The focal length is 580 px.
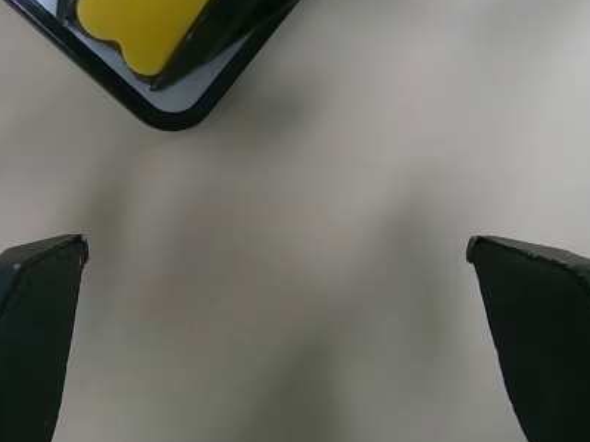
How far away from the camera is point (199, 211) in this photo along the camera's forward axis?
5.72 inches

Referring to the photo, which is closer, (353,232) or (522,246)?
(522,246)

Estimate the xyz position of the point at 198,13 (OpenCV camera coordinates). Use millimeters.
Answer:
(-19, -42, 115)

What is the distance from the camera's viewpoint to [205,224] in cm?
14.5

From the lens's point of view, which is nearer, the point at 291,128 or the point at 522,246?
the point at 522,246

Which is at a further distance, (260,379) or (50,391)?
(260,379)

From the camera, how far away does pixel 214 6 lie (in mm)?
111

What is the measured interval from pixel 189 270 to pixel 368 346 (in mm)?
45

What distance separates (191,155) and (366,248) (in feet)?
0.165

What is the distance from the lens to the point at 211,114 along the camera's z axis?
15.2 cm

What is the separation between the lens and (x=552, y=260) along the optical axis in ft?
0.279

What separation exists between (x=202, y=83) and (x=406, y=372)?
8.3 cm

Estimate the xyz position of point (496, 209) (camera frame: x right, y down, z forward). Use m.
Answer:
(0.047, -0.003, 0.144)

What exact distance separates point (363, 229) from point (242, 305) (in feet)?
0.113

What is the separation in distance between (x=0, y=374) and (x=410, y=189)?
0.107 m

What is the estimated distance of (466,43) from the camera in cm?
15.9

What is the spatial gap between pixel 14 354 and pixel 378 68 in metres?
0.120

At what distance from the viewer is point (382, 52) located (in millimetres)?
158

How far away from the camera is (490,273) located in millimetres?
102

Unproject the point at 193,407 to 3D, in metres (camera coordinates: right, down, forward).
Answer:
(-0.023, 0.042, 0.130)

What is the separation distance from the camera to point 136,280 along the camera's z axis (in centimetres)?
13.9
